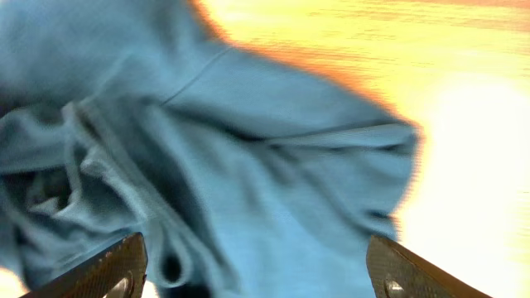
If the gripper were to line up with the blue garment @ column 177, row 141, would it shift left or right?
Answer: Left
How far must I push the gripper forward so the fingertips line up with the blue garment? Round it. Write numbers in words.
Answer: Eleven centimetres
